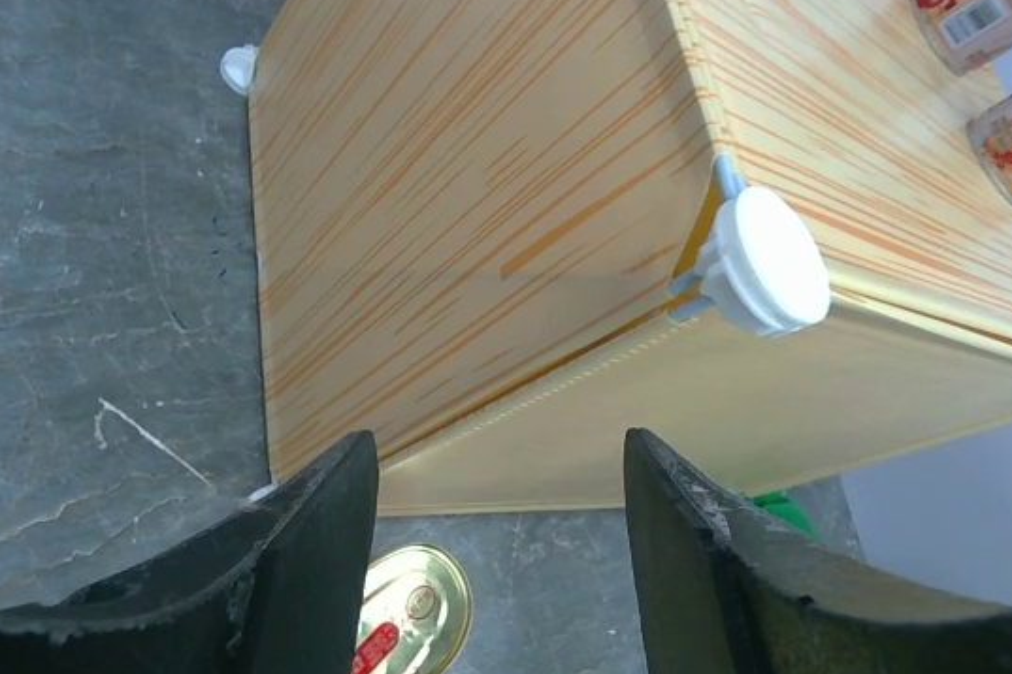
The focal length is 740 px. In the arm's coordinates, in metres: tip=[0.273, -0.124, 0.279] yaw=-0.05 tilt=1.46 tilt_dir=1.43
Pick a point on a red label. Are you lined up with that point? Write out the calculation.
Red label: at (377, 644)
Spot straight below the gripper: (129, 634)
Error right in the image: about 0.106 m
Error up in the image: about 0.002 m
Image right, in the arm's axes = (cos(yaw), sin(yaw)) = (cos(-0.05), sin(-0.05)) = (0.999, -0.050)
Image up, in the arm's axes = (-sin(yaw), cos(yaw)) = (0.050, 0.999)
Move = error right * image right + error up * image up = 0.106 * (0.999, -0.050) + 0.002 * (0.050, 0.999) = (0.106, -0.003) m
Goal = tip + move = (0.273, -0.124) + (0.106, -0.003) = (0.379, -0.127) m
Distance to move = sqrt(0.106^2 + (-0.003)^2) = 0.106 m
Lined up (within 0.02 m)? 0.106 >= 0.02, so no
